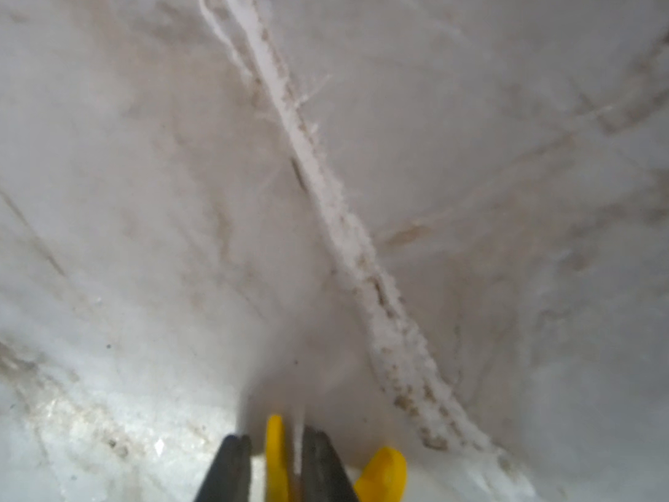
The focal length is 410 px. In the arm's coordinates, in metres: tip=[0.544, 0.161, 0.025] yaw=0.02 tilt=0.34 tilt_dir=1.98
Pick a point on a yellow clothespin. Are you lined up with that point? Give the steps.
Yellow clothespin: at (383, 475)
Going straight down, the gripper lands at: (280, 456)
Offset right in the picture ≈ 0.023 m
Offset up in the picture ≈ -0.002 m
Picture right, in the arm's axes = (cos(yaw), sin(yaw)) = (cos(0.02), sin(0.02)) = (1.000, 0.020)
Picture up, in the arm's axes = (-sin(yaw), cos(yaw)) = (-0.020, 1.000)
Move = offset right * picture right + offset up * picture up = 0.023 * (1.000, 0.020) + (-0.002) * (-0.020, 1.000) = (0.023, -0.002) m
Target = tip + move = (0.544, 0.161) + (0.023, -0.002) = (0.567, 0.159) m
Distance to move = sqrt(0.023^2 + (-0.002)^2) = 0.023 m
Lined up (within 0.02 m)? 0.023 >= 0.02, so no
